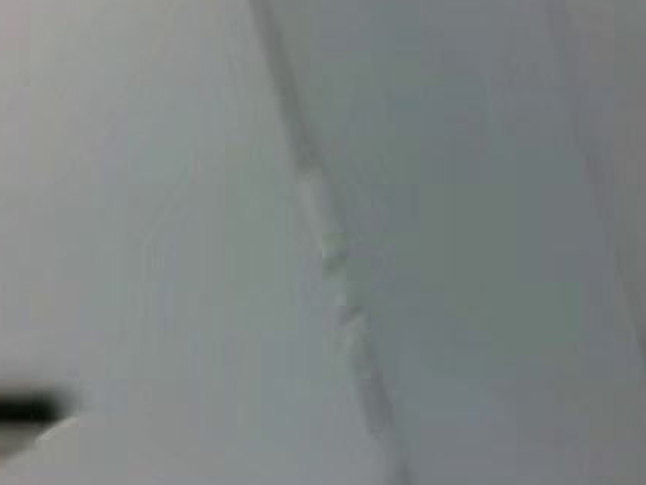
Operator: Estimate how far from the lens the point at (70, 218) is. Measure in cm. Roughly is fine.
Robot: 86 cm
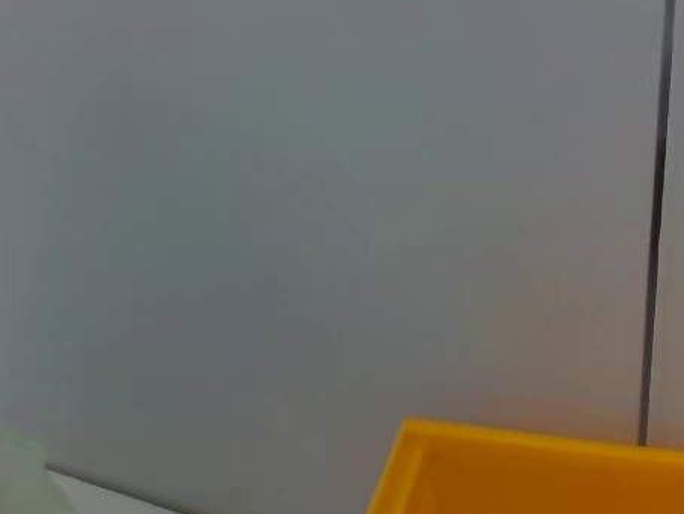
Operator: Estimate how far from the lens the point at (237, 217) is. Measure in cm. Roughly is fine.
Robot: 40 cm
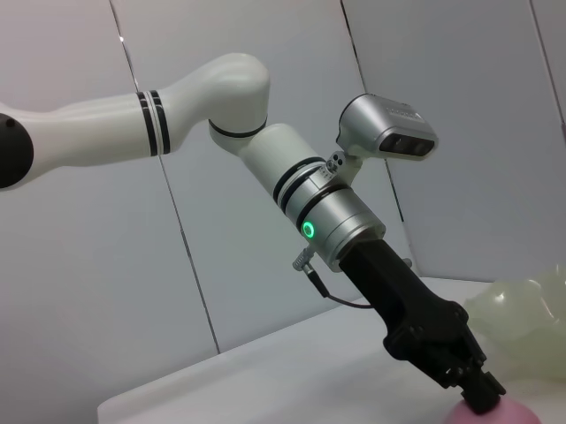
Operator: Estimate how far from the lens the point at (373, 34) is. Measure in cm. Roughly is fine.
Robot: 93 cm
